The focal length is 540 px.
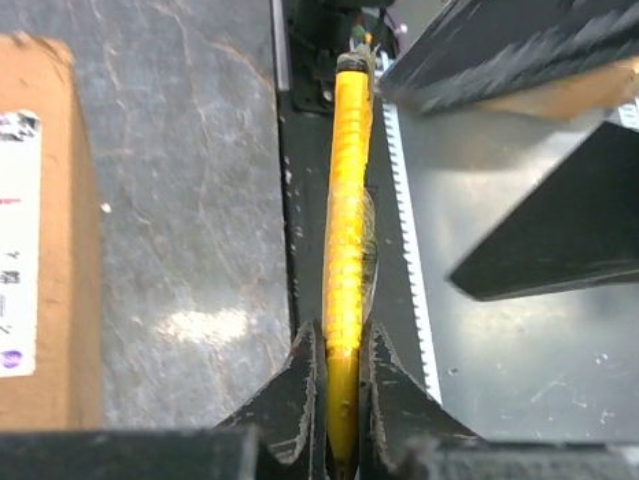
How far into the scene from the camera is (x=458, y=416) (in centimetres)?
47.9

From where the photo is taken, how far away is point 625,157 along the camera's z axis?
16.0 centimetres

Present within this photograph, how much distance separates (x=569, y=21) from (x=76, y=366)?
9.78 inches

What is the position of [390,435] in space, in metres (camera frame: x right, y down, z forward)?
(0.010, 0.028, 0.074)

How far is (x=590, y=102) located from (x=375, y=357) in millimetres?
638

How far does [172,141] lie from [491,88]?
1.447ft

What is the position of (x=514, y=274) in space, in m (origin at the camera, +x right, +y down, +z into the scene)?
(0.056, 0.010, 0.150)

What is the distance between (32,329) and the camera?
239mm

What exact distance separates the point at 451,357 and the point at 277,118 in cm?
28.9

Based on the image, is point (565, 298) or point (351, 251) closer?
point (351, 251)

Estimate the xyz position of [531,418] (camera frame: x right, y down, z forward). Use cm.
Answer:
(20.5, 17.3, 49.9)

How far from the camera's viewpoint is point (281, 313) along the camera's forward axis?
1.542 feet

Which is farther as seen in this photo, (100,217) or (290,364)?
(100,217)

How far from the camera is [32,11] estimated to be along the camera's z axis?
50.9 cm

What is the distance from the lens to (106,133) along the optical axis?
48.6 centimetres

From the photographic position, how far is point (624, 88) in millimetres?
640

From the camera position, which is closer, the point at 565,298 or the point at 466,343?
the point at 466,343

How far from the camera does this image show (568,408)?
515 mm

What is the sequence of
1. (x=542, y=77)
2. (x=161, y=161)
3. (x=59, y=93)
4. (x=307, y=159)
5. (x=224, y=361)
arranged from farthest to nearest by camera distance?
(x=307, y=159) > (x=161, y=161) > (x=224, y=361) > (x=59, y=93) > (x=542, y=77)

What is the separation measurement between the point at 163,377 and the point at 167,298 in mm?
65

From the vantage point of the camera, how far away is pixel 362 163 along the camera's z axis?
14.5 cm

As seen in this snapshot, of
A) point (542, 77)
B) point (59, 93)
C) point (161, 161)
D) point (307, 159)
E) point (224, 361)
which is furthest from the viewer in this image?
point (307, 159)

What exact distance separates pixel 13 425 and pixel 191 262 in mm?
248
